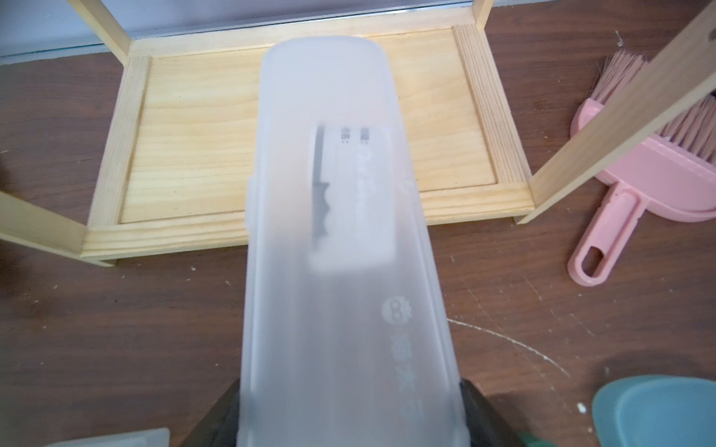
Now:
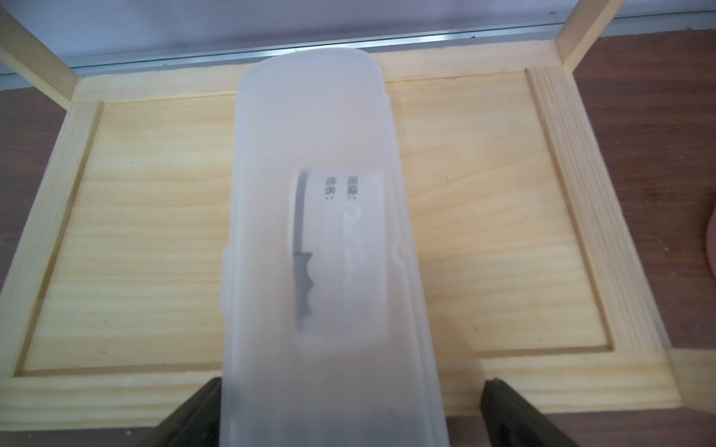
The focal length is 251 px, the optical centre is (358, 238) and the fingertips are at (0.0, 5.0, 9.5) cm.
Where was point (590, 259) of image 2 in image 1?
[487, 137]
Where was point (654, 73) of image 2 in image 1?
[544, 28]
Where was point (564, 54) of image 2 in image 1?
[476, 16]
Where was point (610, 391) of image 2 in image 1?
[494, 203]
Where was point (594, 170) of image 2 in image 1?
[493, 86]
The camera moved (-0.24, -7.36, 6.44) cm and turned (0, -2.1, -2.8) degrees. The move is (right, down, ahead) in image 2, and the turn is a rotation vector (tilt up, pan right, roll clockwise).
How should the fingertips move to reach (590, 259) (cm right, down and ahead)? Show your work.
In image 1: (487, 137)
Lens distortion: small, but non-square pixels can throw off triangulation
Depth by eye ~ 11.4 cm
Right of the camera = (x - centre x) * depth / focal length = (590 - 358) * 11.4 / 251 = 10.5 cm
Down from the camera = (y - centre y) * depth / focal length = (259 - 238) * 11.4 / 251 = 1.0 cm
From the fingertips = (right, down, depth) - fingertips = (10.5, 1.0, 11.4) - (0.0, 5.0, 9.5) = (10.5, -4.0, 1.9) cm
Between the fingers? no
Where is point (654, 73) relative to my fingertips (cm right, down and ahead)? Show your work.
In image 1: (544, 28)
Lens distortion: small
With the camera's turn undone = (544, 28) rotated by (0, 2.1, 2.8) degrees = (569, 32)
Shift in x = 569 - 654 = -85 px
Pixels from centre = 569 - 358 = 211 px
Depth = (focal length * move right - pixels from centre * move ahead) / shift = (251 * (-0.24) - 211 * 6.44) / (-85) = (-60.24 - 1358.84) / (-85) = -1419.08 / (-85) = 16.7 cm
Right of the camera ~ 19.6 cm
Down from the camera ~ -10.3 cm
From the fingertips = (right, down, depth) - fingertips = (19.6, -10.3, 16.7) - (0.0, 5.0, 9.5) = (19.6, -15.3, 7.2) cm
Between the fingers? no
